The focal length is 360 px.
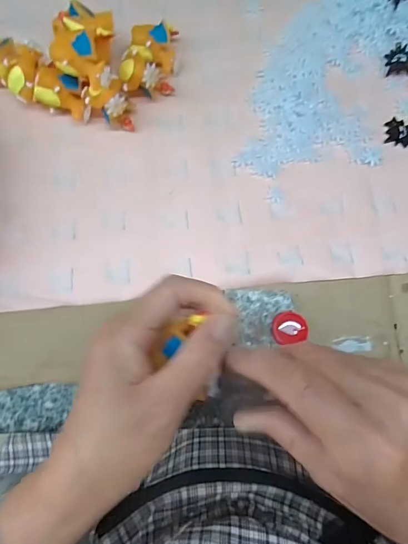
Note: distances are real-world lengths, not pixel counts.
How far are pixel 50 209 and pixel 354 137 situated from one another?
0.878 ft

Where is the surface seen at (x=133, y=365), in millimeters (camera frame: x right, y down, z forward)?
(-34, 45, 175)

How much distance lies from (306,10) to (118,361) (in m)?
0.369

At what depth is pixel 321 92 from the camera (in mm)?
325

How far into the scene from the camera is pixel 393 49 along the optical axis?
13.08 inches

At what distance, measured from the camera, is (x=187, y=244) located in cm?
29.4

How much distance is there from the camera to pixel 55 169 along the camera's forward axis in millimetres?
309

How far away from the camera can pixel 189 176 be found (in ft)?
1.013

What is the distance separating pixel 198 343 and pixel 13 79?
10.95 inches

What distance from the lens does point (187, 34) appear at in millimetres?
342

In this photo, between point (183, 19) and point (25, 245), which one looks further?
point (183, 19)

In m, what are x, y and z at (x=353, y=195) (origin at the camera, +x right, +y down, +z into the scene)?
(0.127, -0.065, 0.309)

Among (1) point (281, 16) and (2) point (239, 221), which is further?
(1) point (281, 16)

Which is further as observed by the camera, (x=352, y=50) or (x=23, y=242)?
(x=352, y=50)

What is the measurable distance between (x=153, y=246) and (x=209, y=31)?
0.218 meters

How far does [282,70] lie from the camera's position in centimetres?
32.9

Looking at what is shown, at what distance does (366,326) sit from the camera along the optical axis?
0.285 metres

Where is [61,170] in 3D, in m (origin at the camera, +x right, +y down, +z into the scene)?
(-0.121, -0.086, 0.309)

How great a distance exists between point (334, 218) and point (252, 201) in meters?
0.070

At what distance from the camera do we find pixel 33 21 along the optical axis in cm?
35.2

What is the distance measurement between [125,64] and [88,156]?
3.28 inches
